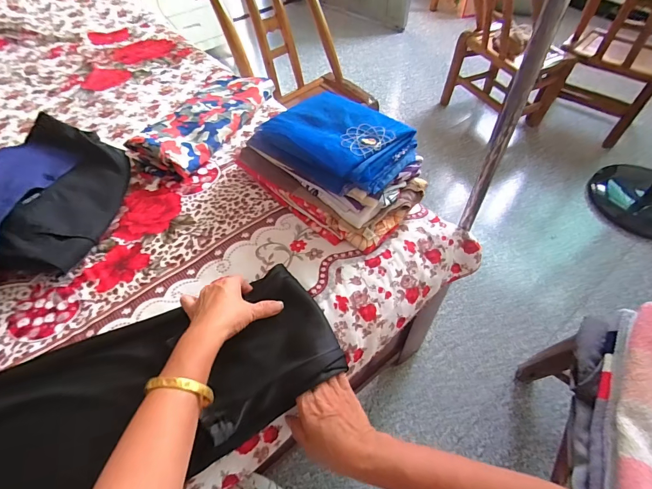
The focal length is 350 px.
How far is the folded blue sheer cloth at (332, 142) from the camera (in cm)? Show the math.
Edges: (270, 118), (397, 176)
True size ≈ 22.1 cm
Apparent size = √((397 − 270)² + (176 − 118)²) = 140 px
Depth = focal length × true size / apparent size = 350 × 22.1 / 140 = 55.3 cm
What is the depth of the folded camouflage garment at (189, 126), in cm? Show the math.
Edges: (144, 166), (269, 80)
True size ≈ 30.9 cm
Apparent size = √((269 − 144)² + (166 − 80)²) = 152 px
Depth = focal length × true size / apparent size = 350 × 30.9 / 152 = 71.2 cm
